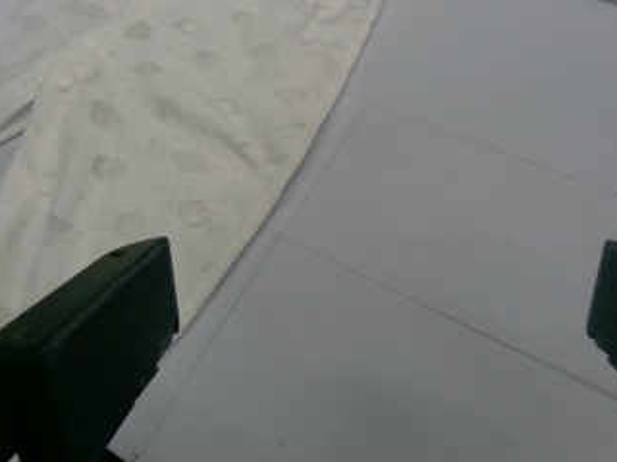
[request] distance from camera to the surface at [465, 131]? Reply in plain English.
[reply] The depth of the surface at [465, 131] is 214 millimetres.
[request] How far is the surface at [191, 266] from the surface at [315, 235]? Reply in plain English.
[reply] The 3D distance between the surface at [191, 266] and the surface at [315, 235] comes to 57 millimetres.
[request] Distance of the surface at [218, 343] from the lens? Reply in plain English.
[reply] The surface at [218, 343] has a depth from the camera of 179 millimetres.
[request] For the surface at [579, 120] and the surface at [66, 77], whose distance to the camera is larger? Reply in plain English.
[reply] Looking at the surface at [579, 120] and the surface at [66, 77], the one further back is the surface at [66, 77].
